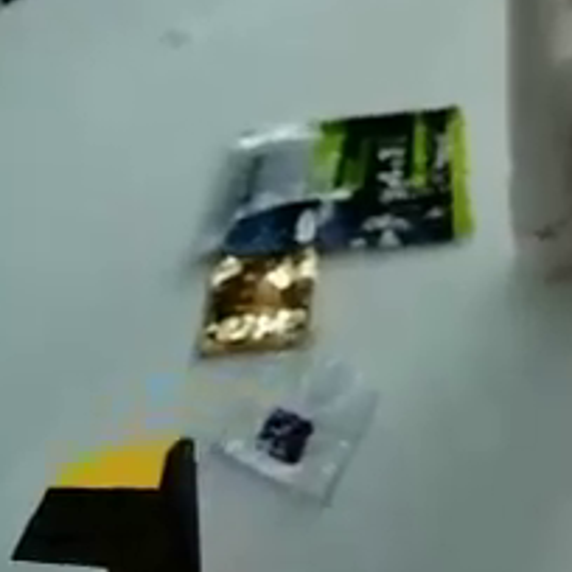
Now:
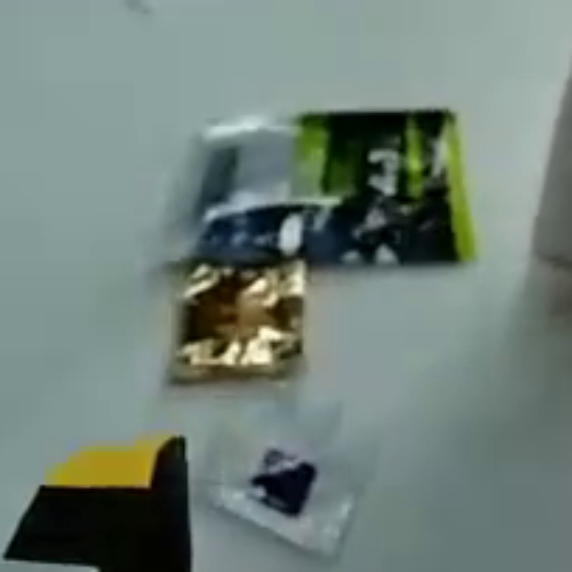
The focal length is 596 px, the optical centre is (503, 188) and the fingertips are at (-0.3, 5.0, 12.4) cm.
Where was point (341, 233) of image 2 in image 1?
[350, 222]
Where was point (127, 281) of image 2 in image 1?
[163, 275]
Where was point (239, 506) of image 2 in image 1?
[246, 455]
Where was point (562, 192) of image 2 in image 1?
[527, 167]
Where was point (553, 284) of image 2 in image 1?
[542, 255]
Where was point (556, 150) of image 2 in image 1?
[513, 127]
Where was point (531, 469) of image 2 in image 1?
[513, 422]
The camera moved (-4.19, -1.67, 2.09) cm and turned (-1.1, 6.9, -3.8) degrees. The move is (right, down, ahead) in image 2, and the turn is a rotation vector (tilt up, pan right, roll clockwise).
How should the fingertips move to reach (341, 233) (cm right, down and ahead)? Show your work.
Same point in image 1: (350, 222)
Lens distortion: small
With the camera's turn undone = (350, 222) rotated by (1.1, -6.9, 3.8) degrees = (269, 199)
Shift in x = 269 − 341 = -72 px
Pixels from centre = 269 − 503 = -234 px
Depth = (focal length × move right − pixels from centre × move ahead) / shift = (596 × (-4.19) − (-234) × 2.09) / (-72) = (-2497.24 − (-489.06)) / (-72) = -2008.18 / (-72) = 27.9 cm
Right of the camera ≈ -7.8 cm
Down from the camera ≈ 2.2 cm
From the fingertips = (right, down, depth) − fingertips = (-7.8, 2.2, 27.9) − (-0.3, 5.0, 12.4) = (-7.5, -2.8, 15.5) cm
Would the fingertips close on that exact spot? no
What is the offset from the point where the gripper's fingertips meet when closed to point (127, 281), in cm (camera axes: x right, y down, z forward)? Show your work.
Same point in image 1: (163, 275)
Lens distortion: too large to triangulate
Depth ≈ 25.0 cm
Right of the camera ≈ -18.7 cm
Down from the camera ≈ 4.6 cm
From the fingertips = (right, down, depth) − fingertips = (-18.7, 4.6, 25.0) − (-0.3, 5.0, 12.4) = (-18.4, -0.4, 12.6) cm
Would the fingertips close on that exact spot? no
